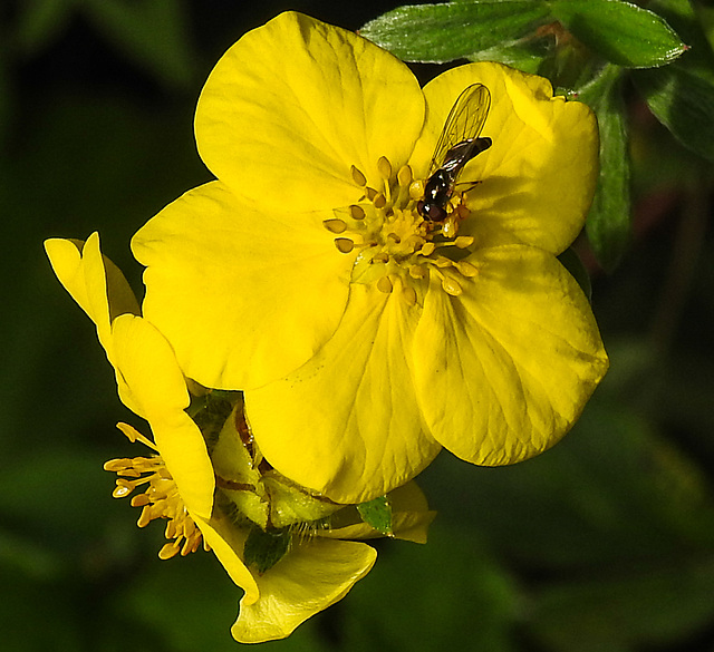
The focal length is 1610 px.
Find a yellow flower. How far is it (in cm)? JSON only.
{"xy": [374, 266], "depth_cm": 9.7}
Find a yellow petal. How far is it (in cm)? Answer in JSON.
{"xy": [306, 113], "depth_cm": 9.6}
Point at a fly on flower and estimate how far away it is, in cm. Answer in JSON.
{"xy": [455, 154], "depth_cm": 9.2}
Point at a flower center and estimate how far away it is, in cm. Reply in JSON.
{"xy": [401, 235], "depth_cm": 9.7}
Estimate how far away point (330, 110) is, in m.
0.096
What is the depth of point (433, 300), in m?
0.097
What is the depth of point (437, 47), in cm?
10.0
